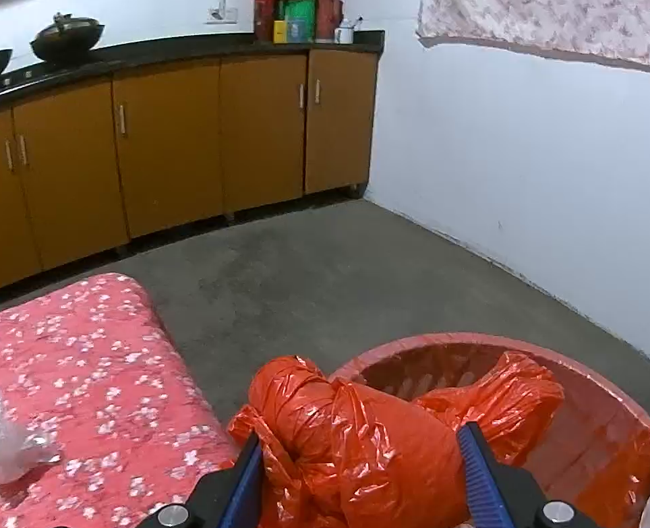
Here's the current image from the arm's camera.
The photo places the point at column 115, row 245 at a depth of 1.50 m.
When the point at column 315, row 218 and the point at column 77, row 496 are compared by camera distance, the farther is the point at column 315, row 218.
The distance from the camera to the point at column 340, row 78 comes out to 1.72 m.
The point at column 77, row 496 and the point at column 446, row 147 are 1.66 m apart.
Seen from the camera, the point at column 446, row 147 lies at a depth of 1.59 m.
Looking at the point at column 394, row 63 and the point at column 122, row 384, the camera sits closer to the point at column 122, row 384.
The Euclidean distance from the point at column 394, row 63 to the point at column 315, row 218 measures 0.79 m.
